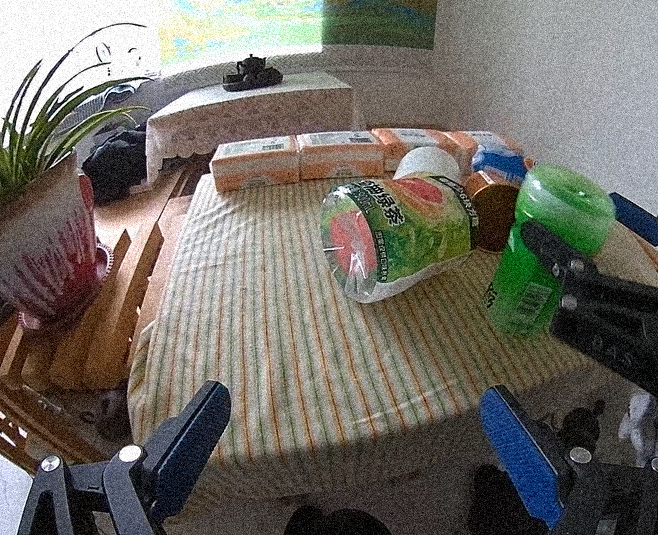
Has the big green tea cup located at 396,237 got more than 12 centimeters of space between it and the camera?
Yes
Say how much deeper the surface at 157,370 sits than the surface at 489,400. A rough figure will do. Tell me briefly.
Roughly 10 centimeters farther from the camera.
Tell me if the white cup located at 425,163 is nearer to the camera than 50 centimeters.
Yes
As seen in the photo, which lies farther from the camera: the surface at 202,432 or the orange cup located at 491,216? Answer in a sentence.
I think the orange cup located at 491,216.
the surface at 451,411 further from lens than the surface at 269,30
No
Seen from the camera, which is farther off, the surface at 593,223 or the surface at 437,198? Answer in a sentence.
The surface at 437,198 is deeper.
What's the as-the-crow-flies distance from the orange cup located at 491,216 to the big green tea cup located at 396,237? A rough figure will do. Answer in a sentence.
It comes to 16 centimeters.
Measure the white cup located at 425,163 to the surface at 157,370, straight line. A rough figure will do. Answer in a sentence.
It's about 28 centimeters.
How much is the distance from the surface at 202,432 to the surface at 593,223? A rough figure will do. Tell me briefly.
Close to 21 centimeters.
